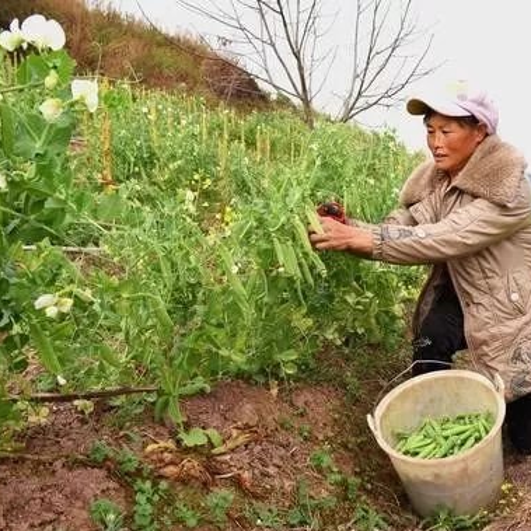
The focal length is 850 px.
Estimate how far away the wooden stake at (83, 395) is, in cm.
220.9
